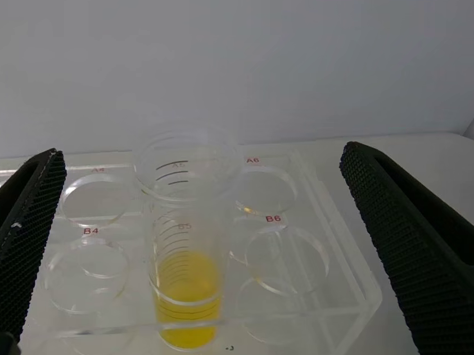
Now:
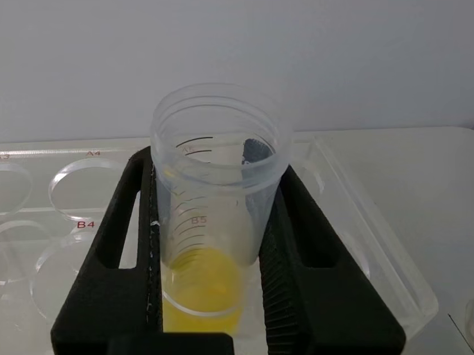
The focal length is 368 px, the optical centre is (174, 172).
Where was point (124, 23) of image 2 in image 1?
[123, 53]
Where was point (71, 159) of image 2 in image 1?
[79, 175]
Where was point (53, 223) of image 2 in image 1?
[65, 230]
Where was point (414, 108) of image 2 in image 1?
[401, 116]
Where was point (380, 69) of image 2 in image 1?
[364, 82]
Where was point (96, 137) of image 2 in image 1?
[104, 151]
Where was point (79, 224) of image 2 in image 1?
[85, 231]
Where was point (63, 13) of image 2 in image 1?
[70, 47]
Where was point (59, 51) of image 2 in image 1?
[68, 79]
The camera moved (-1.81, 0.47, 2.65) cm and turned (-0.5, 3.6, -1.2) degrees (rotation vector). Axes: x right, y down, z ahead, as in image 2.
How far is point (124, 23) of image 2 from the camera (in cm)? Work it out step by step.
In image 1: (123, 53)
Lens distortion: small
Corrected for the turn = (123, 53) rotated by (0.5, -3.6, 1.2) degrees = (102, 47)
Parallax in y = 47 − 23 = 24 px
Pixels from centre = 47 − 172 = -125 px
Depth = (focal length × move down − pixels from centre × move ahead) ÷ parallax = (368 × 0.47 − (-125) × 2.65) ÷ 24 = (172.96 − (-331.25)) ÷ 24 = 504.21 ÷ 24 = 21.0 cm
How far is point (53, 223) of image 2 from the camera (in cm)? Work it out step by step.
In image 1: (65, 230)
Lens distortion: small
Corrected for the turn = (65, 230) rotated by (0.5, -3.6, 1.2) degrees = (38, 225)
Parallax in x = 38 − 53 = -15 px
Pixels from centre = 38 − 174 = -136 px
Depth = (focal length × move right − pixels from centre × move ahead) ÷ parallax = (368 × (-1.81) − (-136) × 2.65) ÷ (-15) = (-666.08 − (-360.4)) ÷ (-15) = -305.68 ÷ (-15) = 20.4 cm
